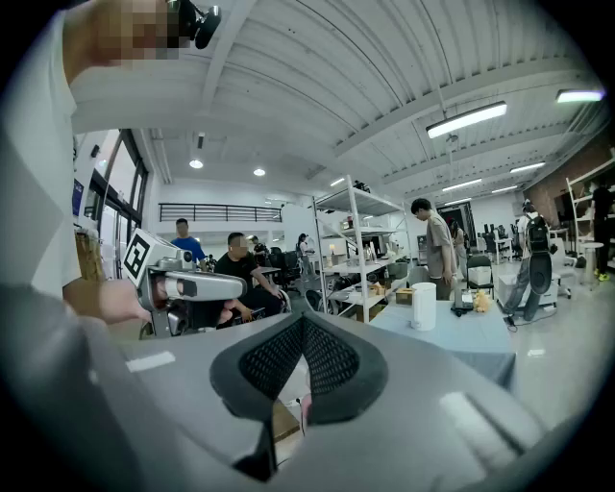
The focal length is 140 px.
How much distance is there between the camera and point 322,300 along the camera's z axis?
2.02 meters

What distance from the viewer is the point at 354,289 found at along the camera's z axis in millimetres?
1724

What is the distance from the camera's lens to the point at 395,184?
12.762 ft

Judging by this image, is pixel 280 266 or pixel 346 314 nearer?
pixel 346 314

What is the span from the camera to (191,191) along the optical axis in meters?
5.49

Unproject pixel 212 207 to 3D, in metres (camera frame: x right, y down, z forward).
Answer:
(-4.314, -1.662, 6.112)

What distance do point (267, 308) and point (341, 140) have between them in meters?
2.62

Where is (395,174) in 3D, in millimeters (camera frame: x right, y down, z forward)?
(2264, -1699, 3110)

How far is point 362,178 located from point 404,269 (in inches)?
79.84

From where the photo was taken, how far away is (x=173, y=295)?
0.15 m

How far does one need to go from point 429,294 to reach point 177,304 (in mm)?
973

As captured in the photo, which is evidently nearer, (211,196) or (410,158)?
(410,158)

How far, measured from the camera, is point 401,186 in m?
4.02

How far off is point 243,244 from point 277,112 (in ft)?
5.26

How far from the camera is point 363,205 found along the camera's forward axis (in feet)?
6.90

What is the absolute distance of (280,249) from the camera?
10.853ft

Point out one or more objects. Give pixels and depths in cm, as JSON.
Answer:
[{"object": "kettle", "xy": [423, 307], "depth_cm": 60.7}]

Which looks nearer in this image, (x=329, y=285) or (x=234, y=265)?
(x=234, y=265)
